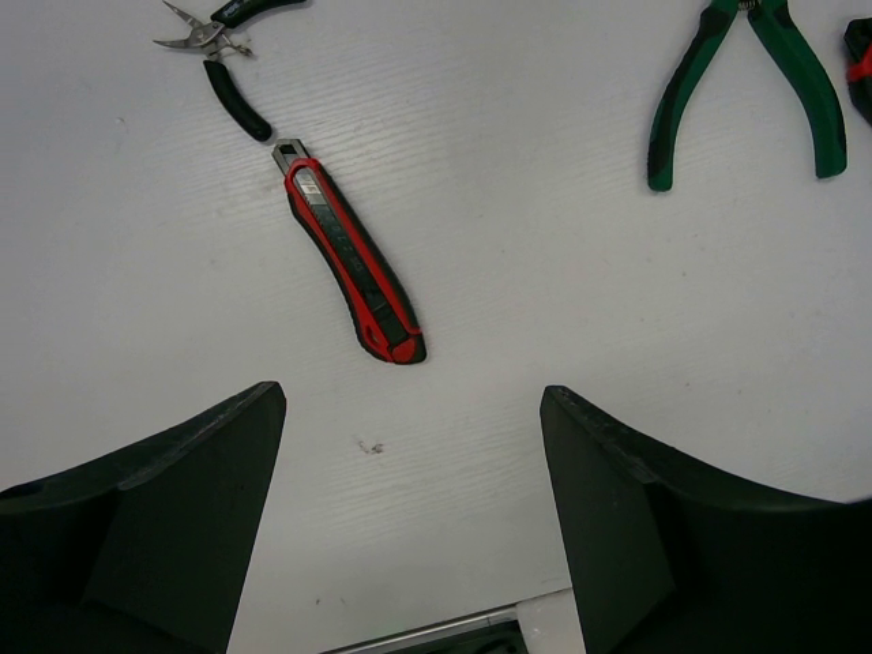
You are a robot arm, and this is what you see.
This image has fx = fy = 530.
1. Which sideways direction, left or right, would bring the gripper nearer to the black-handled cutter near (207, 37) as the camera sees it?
left
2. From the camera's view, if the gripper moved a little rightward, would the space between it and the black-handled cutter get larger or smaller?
larger
